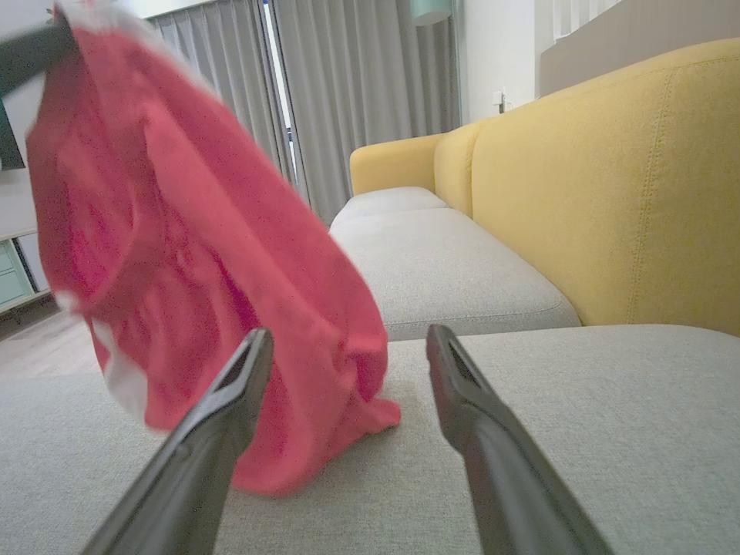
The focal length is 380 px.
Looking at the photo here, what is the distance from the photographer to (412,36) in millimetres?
3407

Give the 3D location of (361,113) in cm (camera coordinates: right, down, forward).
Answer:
(-8.9, -149.0, 358.7)

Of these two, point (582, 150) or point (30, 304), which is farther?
point (30, 304)

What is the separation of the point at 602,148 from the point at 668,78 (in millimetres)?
110

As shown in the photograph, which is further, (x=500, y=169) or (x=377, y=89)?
(x=377, y=89)

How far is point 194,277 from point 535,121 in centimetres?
90.1

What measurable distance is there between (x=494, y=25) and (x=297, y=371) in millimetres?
2544

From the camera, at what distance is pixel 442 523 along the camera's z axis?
21.6 cm

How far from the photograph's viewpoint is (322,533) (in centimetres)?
21.5

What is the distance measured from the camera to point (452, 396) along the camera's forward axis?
0.08 metres

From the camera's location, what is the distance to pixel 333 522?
221mm

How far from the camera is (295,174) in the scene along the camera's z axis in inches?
145.23

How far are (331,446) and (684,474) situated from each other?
228 millimetres

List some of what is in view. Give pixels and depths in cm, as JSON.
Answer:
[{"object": "garment", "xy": [181, 254], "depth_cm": 21.8}, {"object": "grey cushion", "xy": [622, 432], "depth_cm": 27.6}]

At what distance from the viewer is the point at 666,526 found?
204mm

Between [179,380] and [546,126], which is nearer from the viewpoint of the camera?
[179,380]

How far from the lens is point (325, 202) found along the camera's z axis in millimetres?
3804

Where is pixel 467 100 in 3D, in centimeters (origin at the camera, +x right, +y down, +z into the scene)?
(75.1, -137.1, 311.0)
